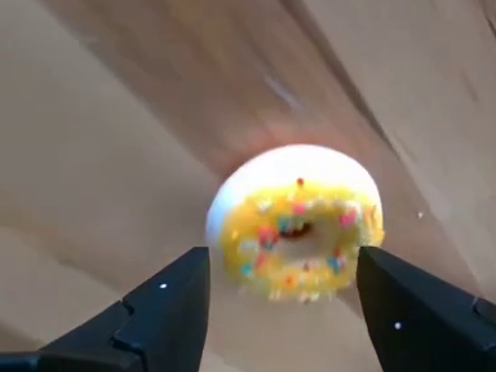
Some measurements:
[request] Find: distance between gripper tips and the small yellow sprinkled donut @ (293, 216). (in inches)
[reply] 0.5
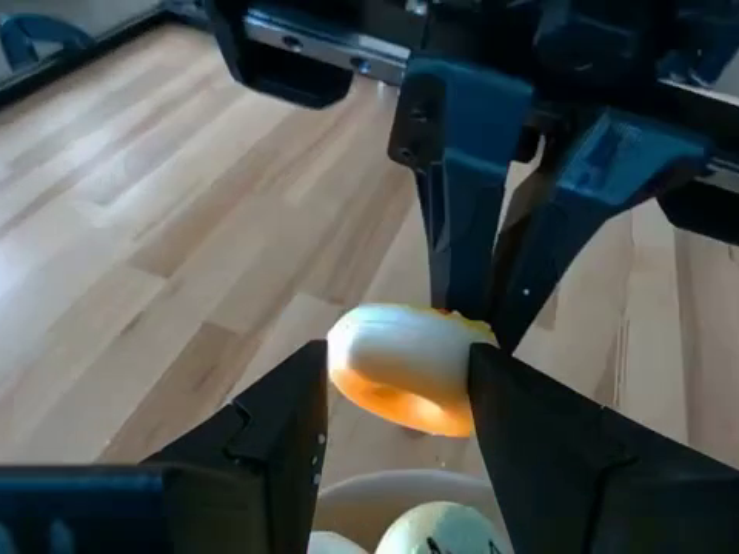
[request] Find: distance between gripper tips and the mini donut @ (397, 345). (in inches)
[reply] 0.3
